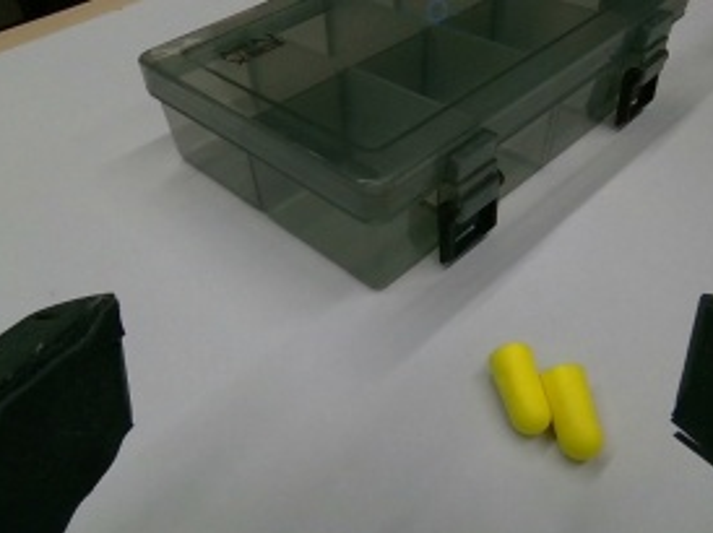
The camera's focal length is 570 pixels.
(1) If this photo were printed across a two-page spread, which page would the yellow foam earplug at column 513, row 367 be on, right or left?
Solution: Right
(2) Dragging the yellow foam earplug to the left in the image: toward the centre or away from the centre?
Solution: Toward the centre
